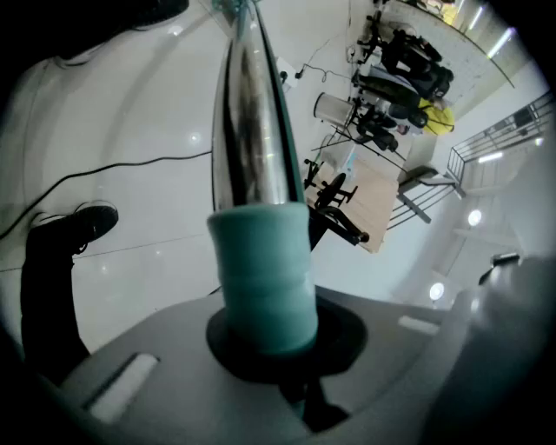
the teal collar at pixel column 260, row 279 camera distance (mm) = 50
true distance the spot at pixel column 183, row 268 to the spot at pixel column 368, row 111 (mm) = 3155
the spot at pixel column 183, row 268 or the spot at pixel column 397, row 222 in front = spot at pixel column 183, row 268
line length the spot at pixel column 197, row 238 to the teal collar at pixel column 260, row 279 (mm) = 781
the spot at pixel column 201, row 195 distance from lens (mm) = 552
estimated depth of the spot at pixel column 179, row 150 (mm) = 355
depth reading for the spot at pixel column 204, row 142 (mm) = 410
